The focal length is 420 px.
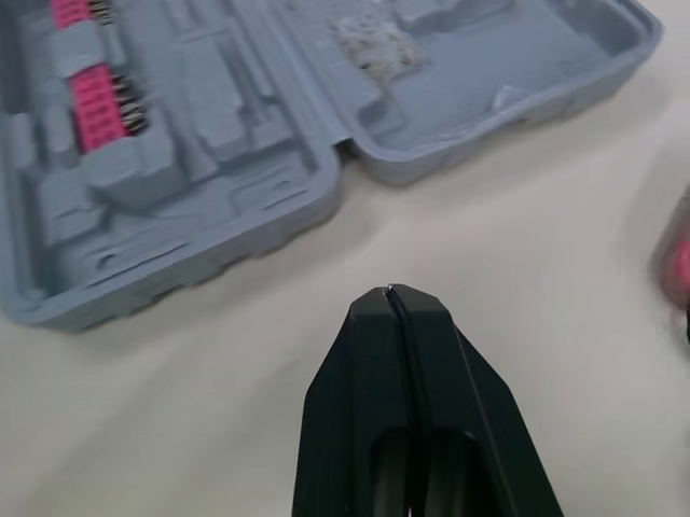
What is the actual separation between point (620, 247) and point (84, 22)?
24.8 centimetres

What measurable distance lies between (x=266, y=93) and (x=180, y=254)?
0.076 metres

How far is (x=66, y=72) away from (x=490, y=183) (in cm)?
18.9

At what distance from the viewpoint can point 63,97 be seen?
7.52 inches

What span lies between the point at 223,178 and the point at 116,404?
88 mm

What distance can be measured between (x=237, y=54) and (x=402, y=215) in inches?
3.84

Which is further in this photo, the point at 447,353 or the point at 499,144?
the point at 499,144

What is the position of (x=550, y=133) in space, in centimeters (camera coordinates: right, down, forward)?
(8.1, -5.2, 16.9)

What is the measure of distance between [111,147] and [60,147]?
28mm

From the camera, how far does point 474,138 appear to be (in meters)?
0.149

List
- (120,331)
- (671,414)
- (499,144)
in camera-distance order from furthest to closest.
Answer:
(499,144) > (120,331) > (671,414)

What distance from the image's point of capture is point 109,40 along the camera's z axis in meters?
0.195

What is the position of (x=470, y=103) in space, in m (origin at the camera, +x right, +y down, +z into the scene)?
(0.051, -0.066, 0.176)

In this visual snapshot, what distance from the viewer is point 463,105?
0.177 meters

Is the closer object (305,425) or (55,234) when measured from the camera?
(305,425)

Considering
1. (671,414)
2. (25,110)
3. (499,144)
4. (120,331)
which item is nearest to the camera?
(671,414)

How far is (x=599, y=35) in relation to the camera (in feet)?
0.582

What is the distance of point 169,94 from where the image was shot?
0.183 m

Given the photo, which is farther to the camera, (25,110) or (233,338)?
(25,110)

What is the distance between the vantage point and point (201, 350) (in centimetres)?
14.2

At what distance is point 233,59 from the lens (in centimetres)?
17.6

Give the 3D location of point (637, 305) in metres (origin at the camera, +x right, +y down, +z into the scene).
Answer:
(0.096, 0.015, 0.139)

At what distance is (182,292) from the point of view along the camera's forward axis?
0.502 feet
